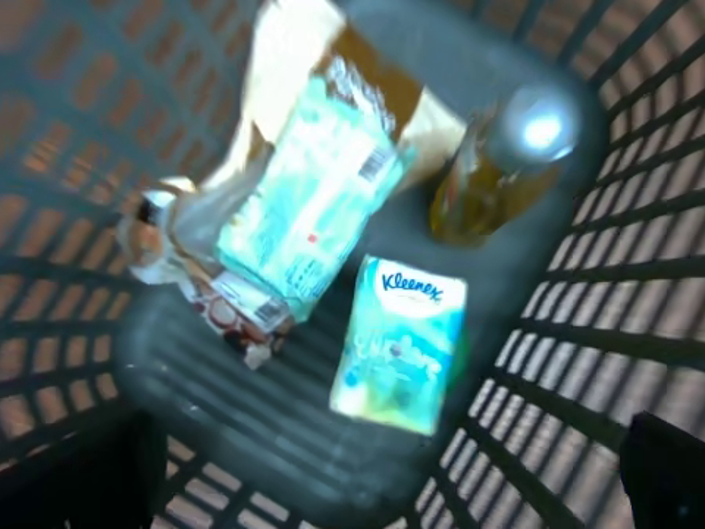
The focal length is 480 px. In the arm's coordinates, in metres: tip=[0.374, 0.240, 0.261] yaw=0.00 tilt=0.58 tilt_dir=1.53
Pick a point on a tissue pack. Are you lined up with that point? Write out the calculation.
Tissue pack: at (400, 346)
Spot straight below the gripper: (377, 372)
Gap right in the picture ≈ 0.011 m
Gap up in the picture ≈ 0.012 m
Picture right, in the arm's axes = (cos(yaw), sin(yaw)) = (cos(0.00), sin(0.00)) = (1.000, 0.000)
Picture up, in the arm's axes = (-sin(yaw), cos(yaw)) = (0.000, 1.000)
Move = gap right × picture right + gap up × picture up = 0.011 × (1.000, 0.000) + 0.012 × (0.000, 1.000) = (0.011, 0.012) m
New position = tip + move = (0.374, 0.240) + (0.011, 0.012) = (0.385, 0.252) m
Distance to move = √(0.011² + 0.012²) = 0.016 m
Lined up (within 0.02 m)? 0.016 < 0.02, so yes
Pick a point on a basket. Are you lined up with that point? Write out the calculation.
Basket: at (679, 221)
Spot straight below the gripper: (377, 372)
Gap right in the picture ≈ 0.134 m
Gap up in the picture ≈ 0.068 m
Picture right, in the arm's axes = (cos(yaw), sin(yaw)) = (cos(0.00), sin(0.00)) = (1.000, 0.000)
Picture up, in the arm's axes = (-sin(yaw), cos(yaw)) = (0.000, 1.000)
Move = gap right × picture right + gap up × picture up = 0.134 × (1.000, 0.000) + 0.068 × (0.000, 1.000) = (0.134, 0.068) m
New position = tip + move = (0.374, 0.240) + (0.134, 0.068) = (0.508, 0.308) m
Distance to move = √(0.134² + 0.068²) = 0.150 m
Lined up (within 0.02 m)? 0.150 ≥ 0.02, so no
